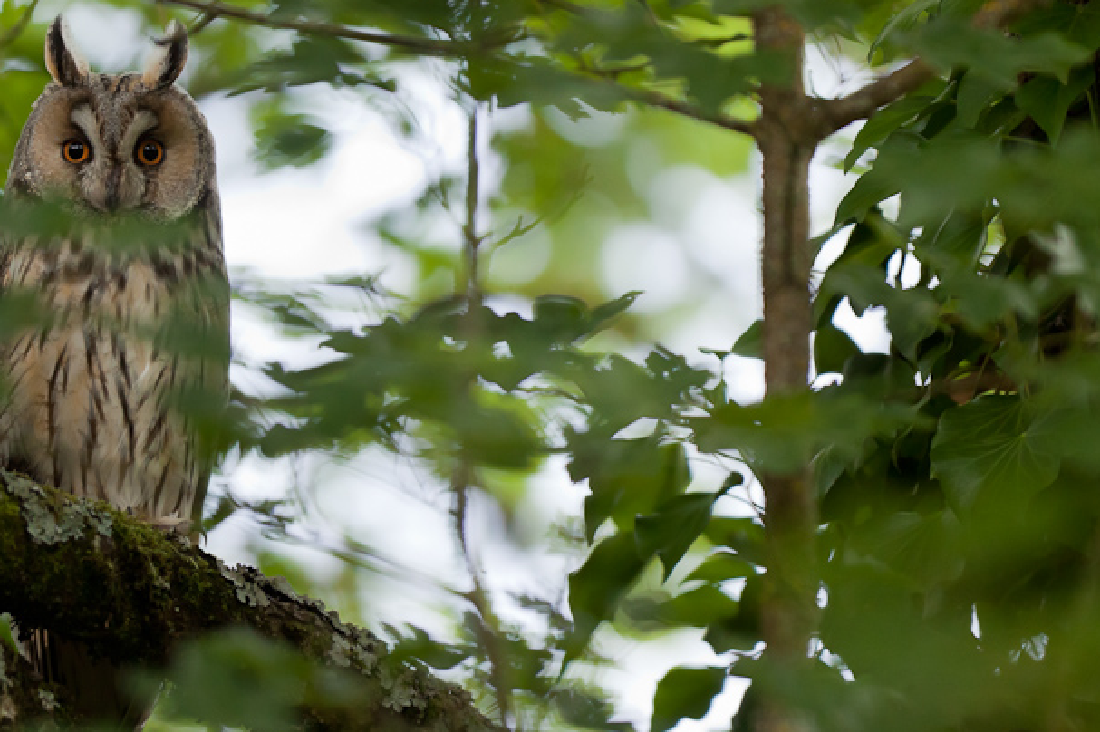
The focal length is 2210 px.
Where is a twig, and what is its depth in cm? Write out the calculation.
Location: (464, 461)
Edge pixels: (470, 107), (502, 722)
Apparent size = sqrt((502 - 470)^2 + (722 - 107)^2) = 616 px
Physical size: about 27.9 cm
Depth = focal length * physical size / apparent size = 2210 * 27.9 / 616 = 100.1 cm
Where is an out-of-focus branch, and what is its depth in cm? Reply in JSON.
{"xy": [1004, 8], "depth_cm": 114.9}
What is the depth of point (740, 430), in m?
0.945
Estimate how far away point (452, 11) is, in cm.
100.0
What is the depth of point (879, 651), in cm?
93.1
